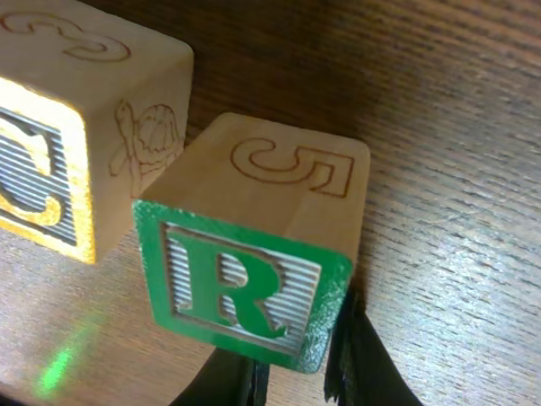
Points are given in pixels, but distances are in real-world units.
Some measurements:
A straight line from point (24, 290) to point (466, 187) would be 154mm long.
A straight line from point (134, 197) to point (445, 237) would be 61mm long.
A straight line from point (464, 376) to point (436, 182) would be 63mm long.
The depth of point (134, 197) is 64mm.
